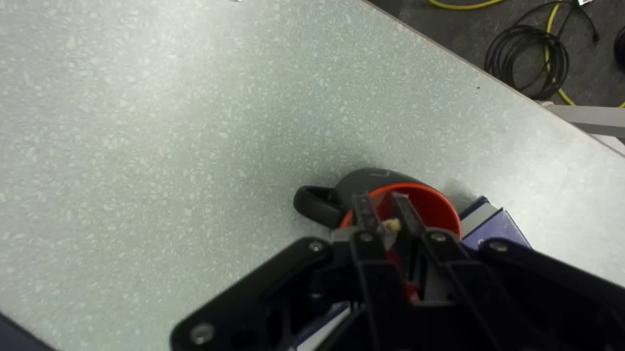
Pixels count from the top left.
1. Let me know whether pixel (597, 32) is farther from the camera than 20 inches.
yep
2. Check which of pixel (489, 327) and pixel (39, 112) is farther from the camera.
pixel (39, 112)
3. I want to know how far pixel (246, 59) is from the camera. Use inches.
11.1
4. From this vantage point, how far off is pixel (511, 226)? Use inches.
12.1
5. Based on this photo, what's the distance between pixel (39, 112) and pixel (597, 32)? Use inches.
53.0
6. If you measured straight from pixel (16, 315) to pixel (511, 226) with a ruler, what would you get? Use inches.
17.0
